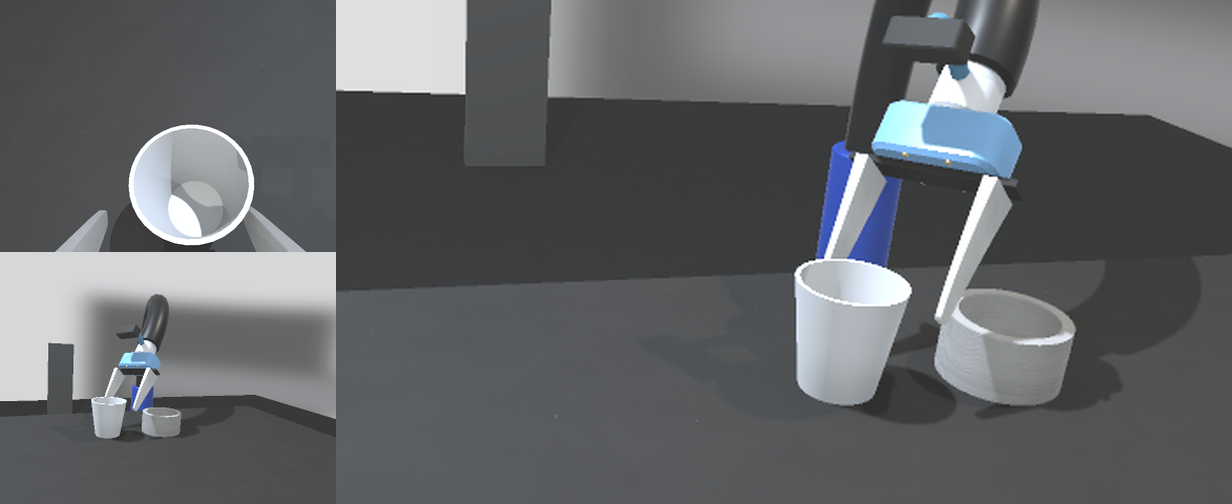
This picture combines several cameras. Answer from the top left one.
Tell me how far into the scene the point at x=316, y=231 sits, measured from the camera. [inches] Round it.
8in

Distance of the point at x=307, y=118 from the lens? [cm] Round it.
25cm

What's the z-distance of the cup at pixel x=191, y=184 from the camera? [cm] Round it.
23cm

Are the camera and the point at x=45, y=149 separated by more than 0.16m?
Yep

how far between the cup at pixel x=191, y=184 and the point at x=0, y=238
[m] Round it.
0.19m

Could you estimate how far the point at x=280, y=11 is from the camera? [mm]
353mm

